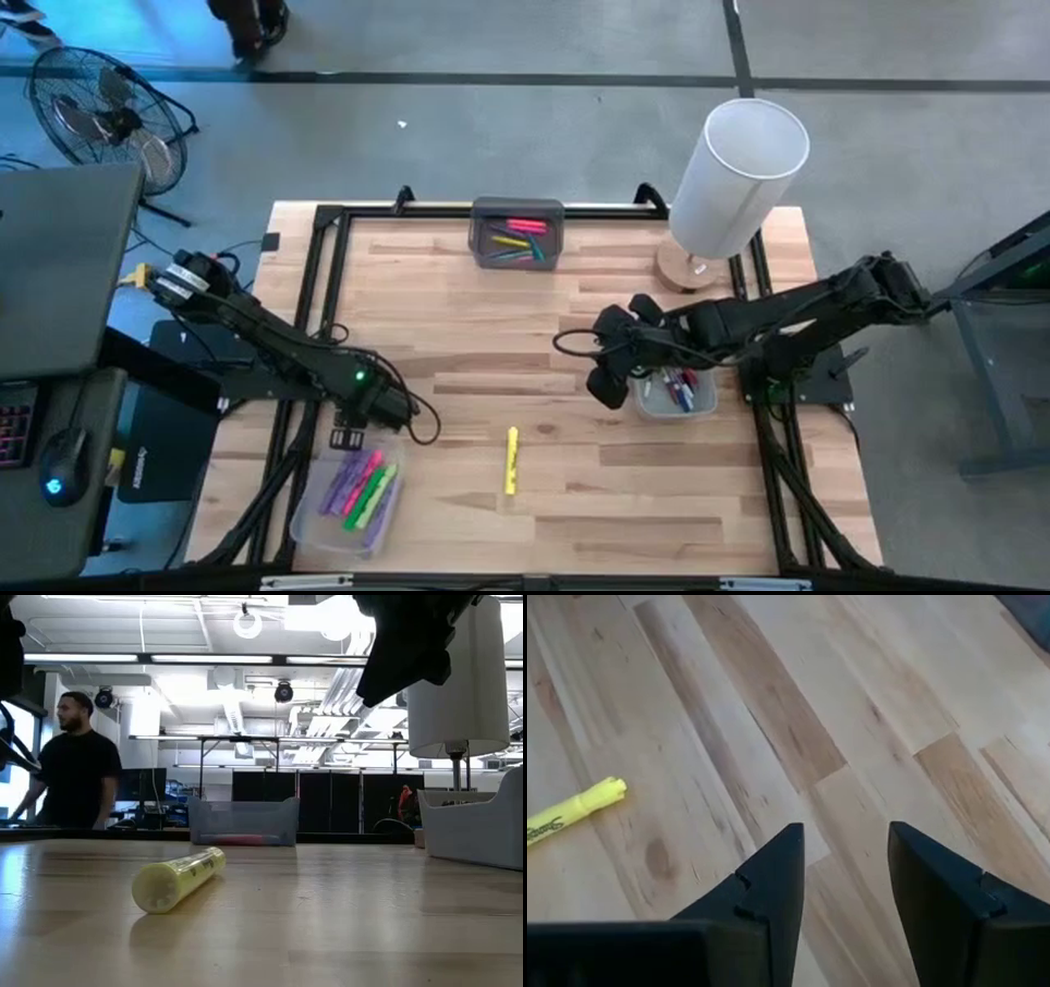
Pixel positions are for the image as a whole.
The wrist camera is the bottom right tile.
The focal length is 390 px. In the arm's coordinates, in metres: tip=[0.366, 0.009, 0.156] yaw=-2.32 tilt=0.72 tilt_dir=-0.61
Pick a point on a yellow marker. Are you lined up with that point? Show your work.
Yellow marker: at (537, 826)
Going straight down, the gripper lands at: (858, 883)
Error right in the picture ≈ -0.223 m
Error up in the picture ≈ 0.037 m
Picture right, in the arm's axes = (cos(yaw), sin(yaw)) = (cos(-2.32), sin(-2.32)) = (-0.681, -0.732)
Picture up, in the arm's axes = (-sin(yaw), cos(yaw)) = (0.732, -0.681)
Move = error right × picture right + error up × picture up = -0.223 × (-0.681, -0.732) + 0.037 × (0.732, -0.681) = (0.179, 0.138) m
New position = tip + move = (0.366, 0.009) + (0.179, 0.138) = (0.545, 0.147) m
Distance to move = √(0.179² + 0.138²) = 0.226 m
Lined up (within 0.02 m)? 0.226 ≥ 0.02, so no
